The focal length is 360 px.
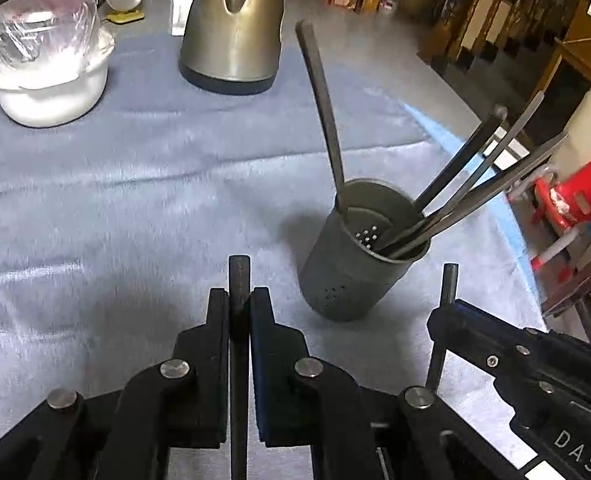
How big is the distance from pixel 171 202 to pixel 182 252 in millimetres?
63

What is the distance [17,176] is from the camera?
299 millimetres

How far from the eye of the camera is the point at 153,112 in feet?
1.391

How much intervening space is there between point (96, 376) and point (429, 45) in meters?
3.457

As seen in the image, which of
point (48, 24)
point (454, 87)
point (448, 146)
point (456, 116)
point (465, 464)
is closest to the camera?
point (465, 464)

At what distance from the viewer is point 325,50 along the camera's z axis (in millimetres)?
2299

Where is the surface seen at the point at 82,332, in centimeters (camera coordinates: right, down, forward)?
(-16.0, 7.6, 23.7)

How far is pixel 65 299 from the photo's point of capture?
246 millimetres

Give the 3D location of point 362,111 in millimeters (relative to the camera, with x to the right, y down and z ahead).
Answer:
(116, -207, 561)

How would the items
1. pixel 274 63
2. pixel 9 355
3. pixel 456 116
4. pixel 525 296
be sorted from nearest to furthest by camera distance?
1. pixel 9 355
2. pixel 525 296
3. pixel 274 63
4. pixel 456 116

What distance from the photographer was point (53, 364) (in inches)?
8.37

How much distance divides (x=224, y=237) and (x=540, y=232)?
6.135 ft

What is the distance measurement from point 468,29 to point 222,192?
3.146 m

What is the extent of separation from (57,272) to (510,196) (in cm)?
182.2

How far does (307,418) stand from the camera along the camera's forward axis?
2.98 inches

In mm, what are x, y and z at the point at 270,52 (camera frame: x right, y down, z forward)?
(-28, -272, 475)

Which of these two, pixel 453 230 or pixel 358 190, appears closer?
pixel 358 190

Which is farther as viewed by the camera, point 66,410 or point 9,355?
point 9,355

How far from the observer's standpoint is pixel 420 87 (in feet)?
7.743

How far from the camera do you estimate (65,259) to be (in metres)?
0.267

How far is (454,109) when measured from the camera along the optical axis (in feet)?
7.493

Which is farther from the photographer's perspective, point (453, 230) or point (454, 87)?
point (454, 87)

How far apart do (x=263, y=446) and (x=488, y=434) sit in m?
0.220
